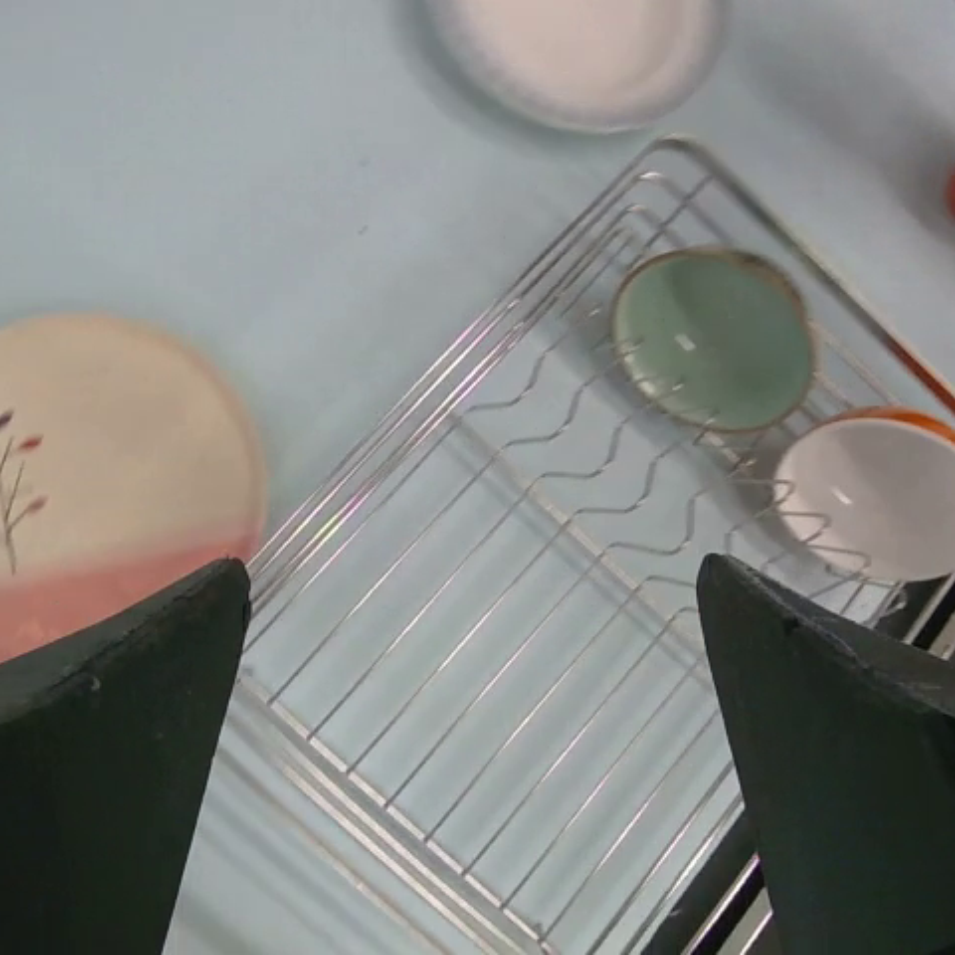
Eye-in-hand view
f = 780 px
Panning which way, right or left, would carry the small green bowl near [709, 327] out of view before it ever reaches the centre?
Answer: left
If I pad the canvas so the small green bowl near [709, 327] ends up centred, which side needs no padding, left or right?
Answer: left
